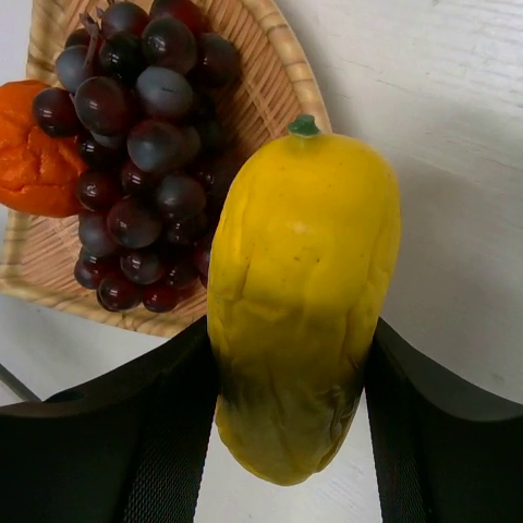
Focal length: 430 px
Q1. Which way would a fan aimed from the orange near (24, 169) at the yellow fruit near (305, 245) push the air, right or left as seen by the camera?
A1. right

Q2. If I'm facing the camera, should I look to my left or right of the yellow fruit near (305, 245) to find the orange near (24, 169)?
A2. right

